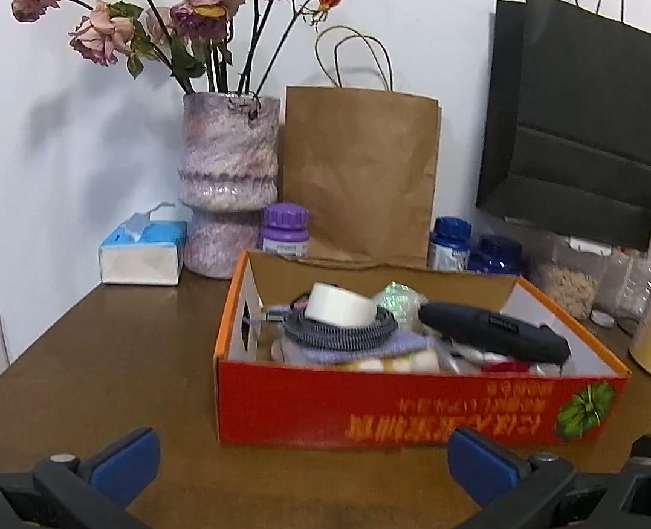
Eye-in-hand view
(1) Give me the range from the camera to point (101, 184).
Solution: 65.9 cm
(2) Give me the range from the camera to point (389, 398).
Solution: 28.1 cm
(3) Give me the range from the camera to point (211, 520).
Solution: 22.4 cm
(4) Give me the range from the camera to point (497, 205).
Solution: 57.4 cm
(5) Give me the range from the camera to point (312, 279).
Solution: 49.2 cm
